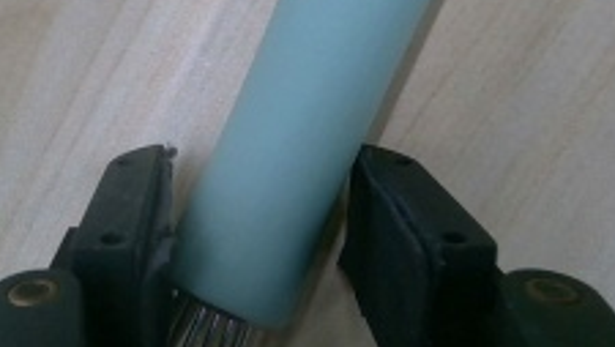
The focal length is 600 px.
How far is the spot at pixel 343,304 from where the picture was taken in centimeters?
11.6 centimeters.
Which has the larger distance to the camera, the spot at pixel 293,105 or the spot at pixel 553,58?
The spot at pixel 553,58.
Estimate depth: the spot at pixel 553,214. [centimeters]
11.9 centimeters.
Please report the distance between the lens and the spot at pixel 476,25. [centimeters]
11.9 centimeters.
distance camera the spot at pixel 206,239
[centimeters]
8.9 centimeters.
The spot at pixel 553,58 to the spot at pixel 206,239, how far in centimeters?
7.5 centimeters.
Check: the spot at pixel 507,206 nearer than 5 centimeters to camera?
Nope.
